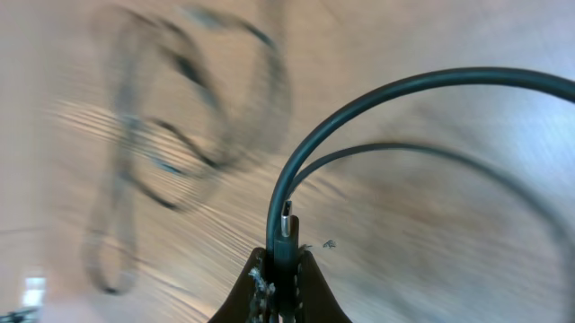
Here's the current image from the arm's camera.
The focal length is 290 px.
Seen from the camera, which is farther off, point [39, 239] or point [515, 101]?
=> Point [39, 239].
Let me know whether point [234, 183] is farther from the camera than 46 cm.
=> No.
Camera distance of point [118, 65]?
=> Approx. 37.0 cm.
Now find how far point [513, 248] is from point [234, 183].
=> Approx. 20.7 cm.
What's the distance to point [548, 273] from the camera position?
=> Approx. 15.4 cm.
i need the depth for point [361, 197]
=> Approx. 20.6 cm.
